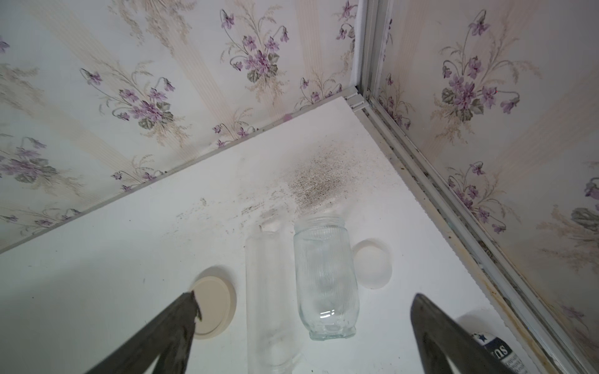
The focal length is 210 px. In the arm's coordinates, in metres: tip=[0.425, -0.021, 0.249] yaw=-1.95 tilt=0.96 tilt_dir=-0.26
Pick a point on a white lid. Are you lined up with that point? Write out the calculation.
White lid: pixel (372, 263)
Spot straight below the gripper: (329, 304)
Gap right in the picture ≈ 0.068 m
Gap up in the picture ≈ 0.053 m
Picture right, in the arm's axes = (cos(yaw), sin(yaw)) = (cos(-1.95), sin(-1.95)) = (-0.370, -0.929)
Picture up, in the arm's axes = (-sin(yaw), cos(yaw)) = (0.929, -0.370)
Move = gap right × picture right + gap up × picture up = 0.068 × (-0.370, -0.929) + 0.053 × (0.929, -0.370) = (0.024, -0.083) m
Target = tip + move = (0.425, -0.021) + (0.024, -0.083) = (0.449, -0.104) m
Length of the move = √(0.024² + (-0.083)²) = 0.086 m
Lined up (within 0.02 m)? 0.086 ≥ 0.02, so no
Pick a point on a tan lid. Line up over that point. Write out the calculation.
Tan lid: pixel (216, 301)
Spot straight below the gripper: (329, 304)
Gap right in the picture ≈ -0.172 m
Gap up in the picture ≈ 0.002 m
Picture right, in the arm's axes = (cos(yaw), sin(yaw)) = (cos(-1.95), sin(-1.95)) = (-0.370, -0.929)
Picture up, in the arm's axes = (-sin(yaw), cos(yaw)) = (0.929, -0.370)
Move = gap right × picture right + gap up × picture up = -0.172 × (-0.370, -0.929) + 0.002 × (0.929, -0.370) = (0.065, 0.159) m
Target = tip + move = (0.425, -0.021) + (0.065, 0.159) = (0.490, 0.138) m
Length of the move = √(0.065² + 0.159²) = 0.172 m
Lined up before moving (within 0.02 m)? 0.172 ≥ 0.02, so no
